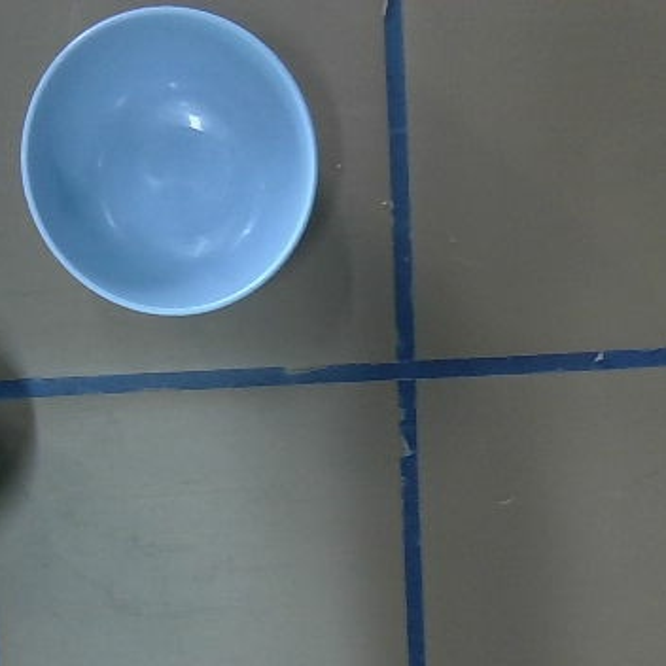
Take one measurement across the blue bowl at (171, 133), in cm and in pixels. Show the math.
True size ≈ 13.4 cm
Edges: (21, 160), (315, 160)
Size in pixels = 315 - 21 = 294 px
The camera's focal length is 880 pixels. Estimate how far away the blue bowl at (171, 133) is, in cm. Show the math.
Depth = focal length × true size / size in pixels = 880 × 13.4 / 294 = 40.1 cm
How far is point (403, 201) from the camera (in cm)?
45.2
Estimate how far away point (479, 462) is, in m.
0.472
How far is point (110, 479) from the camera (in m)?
0.479
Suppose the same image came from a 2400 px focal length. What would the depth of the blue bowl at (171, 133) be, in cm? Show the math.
Depth = focal length × true size / size in pixels = 2400 × 13.4 / 294 = 109.4 cm
